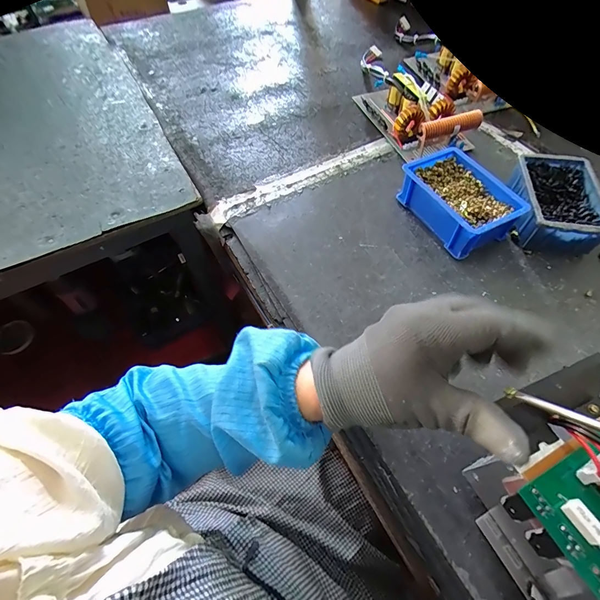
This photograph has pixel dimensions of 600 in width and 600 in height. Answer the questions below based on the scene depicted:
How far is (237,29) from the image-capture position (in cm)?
88.2

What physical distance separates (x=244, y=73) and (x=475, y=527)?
86.8cm

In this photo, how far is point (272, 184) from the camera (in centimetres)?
53.3

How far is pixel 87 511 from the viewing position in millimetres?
189

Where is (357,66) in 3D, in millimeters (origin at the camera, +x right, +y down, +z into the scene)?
(131, -534, 775)

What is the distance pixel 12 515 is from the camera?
16.6 centimetres

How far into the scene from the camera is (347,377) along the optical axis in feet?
0.748

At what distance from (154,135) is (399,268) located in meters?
0.476

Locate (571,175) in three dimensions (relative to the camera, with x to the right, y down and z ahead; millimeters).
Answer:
(387, -177, 483)

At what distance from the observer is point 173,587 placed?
0.196 m

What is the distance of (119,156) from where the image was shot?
0.553 metres

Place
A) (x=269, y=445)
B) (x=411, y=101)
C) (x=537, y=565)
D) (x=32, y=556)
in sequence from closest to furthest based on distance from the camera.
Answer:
(x=32, y=556) < (x=269, y=445) < (x=537, y=565) < (x=411, y=101)

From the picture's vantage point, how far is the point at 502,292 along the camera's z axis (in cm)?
42.5

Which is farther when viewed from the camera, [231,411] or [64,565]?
[231,411]

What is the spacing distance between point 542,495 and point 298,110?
67.5 cm

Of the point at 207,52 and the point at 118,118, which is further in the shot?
the point at 207,52

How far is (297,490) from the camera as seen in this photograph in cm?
44.3

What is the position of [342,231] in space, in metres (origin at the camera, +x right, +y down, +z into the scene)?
(0.060, -0.097, 0.479)

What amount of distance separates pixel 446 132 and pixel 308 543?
62.0 centimetres

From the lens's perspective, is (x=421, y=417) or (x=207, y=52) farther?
(x=207, y=52)

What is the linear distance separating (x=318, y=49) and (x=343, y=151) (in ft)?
1.400

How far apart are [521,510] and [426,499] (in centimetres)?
8.8

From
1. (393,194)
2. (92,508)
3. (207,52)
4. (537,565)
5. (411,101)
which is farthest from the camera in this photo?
(207,52)
